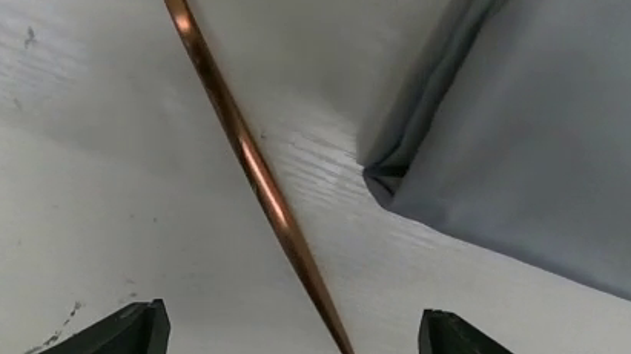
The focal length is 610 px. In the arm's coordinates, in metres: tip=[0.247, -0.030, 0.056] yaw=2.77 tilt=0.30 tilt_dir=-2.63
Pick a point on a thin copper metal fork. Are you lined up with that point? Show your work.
Thin copper metal fork: pixel (237, 141)
Spot straight below the gripper: (265, 216)
Error right in the image ≈ -0.007 m
Error up in the image ≈ 0.026 m
Image right, in the arm's axes = (cos(yaw), sin(yaw)) = (cos(2.77), sin(2.77)) = (-0.932, 0.363)
Image up, in the arm's axes = (-sin(yaw), cos(yaw)) = (-0.363, -0.932)
Move = error right * image right + error up * image up = -0.007 * (-0.932, 0.363) + 0.026 * (-0.363, -0.932) = (-0.003, -0.027) m
Goal = tip + move = (0.247, -0.030) + (-0.003, -0.027) = (0.244, -0.057) m
Length of the move = sqrt((-0.003)^2 + (-0.027)^2) = 0.027 m
Lined up (within 0.02 m)? 0.027 >= 0.02, so no
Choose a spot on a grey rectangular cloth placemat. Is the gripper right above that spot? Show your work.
Grey rectangular cloth placemat: pixel (621, 80)
Spot straight below the gripper: (265, 216)
Error right in the image ≈ 0.106 m
Error up in the image ≈ 0.037 m
Image right, in the arm's axes = (cos(yaw), sin(yaw)) = (cos(2.77), sin(2.77)) = (-0.932, 0.363)
Image up, in the arm's axes = (-sin(yaw), cos(yaw)) = (-0.363, -0.932)
Move = error right * image right + error up * image up = 0.106 * (-0.932, 0.363) + 0.037 * (-0.363, -0.932) = (-0.112, 0.004) m
Goal = tip + move = (0.247, -0.030) + (-0.112, 0.004) = (0.135, -0.026) m
Length of the move = sqrt((-0.112)^2 + 0.004^2) = 0.112 m
Lined up (within 0.02 m)? 0.112 >= 0.02, so no
